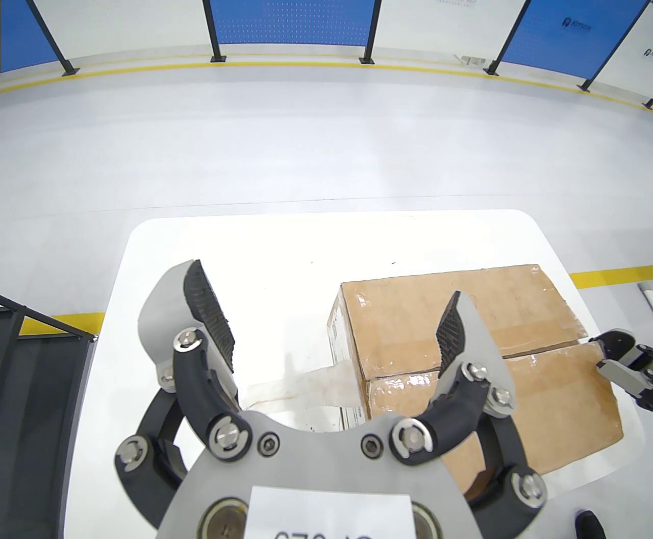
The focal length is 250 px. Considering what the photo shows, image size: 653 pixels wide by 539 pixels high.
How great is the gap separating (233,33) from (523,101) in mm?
2855

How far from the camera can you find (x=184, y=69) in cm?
209.2

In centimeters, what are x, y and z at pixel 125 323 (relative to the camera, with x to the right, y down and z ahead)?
(-34.5, 8.7, 42.4)

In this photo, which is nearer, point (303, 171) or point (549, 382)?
point (549, 382)

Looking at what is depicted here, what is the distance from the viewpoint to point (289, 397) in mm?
392

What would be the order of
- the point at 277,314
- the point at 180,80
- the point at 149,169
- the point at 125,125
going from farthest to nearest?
the point at 180,80, the point at 125,125, the point at 149,169, the point at 277,314

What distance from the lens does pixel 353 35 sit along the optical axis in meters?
2.15

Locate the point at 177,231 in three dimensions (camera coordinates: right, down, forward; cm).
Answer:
(-30.7, -9.7, 52.7)

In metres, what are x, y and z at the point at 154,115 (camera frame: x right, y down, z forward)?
(-1.230, -1.209, 1.752)

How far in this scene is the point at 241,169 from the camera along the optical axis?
152.4 centimetres

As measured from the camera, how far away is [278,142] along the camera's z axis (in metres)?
1.67

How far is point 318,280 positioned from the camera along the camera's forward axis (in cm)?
49.9

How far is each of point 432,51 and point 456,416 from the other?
346.3cm

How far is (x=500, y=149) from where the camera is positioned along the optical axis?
1822 mm

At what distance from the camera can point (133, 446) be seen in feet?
0.22

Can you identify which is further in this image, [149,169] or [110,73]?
[110,73]

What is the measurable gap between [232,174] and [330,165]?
2.075ft

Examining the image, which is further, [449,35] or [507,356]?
[449,35]

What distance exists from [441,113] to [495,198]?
0.96 meters

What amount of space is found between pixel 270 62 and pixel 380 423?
3017 mm

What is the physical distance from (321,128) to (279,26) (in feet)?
3.99

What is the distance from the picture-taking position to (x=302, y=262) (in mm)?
516

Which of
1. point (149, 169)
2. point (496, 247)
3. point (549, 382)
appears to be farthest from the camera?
point (149, 169)
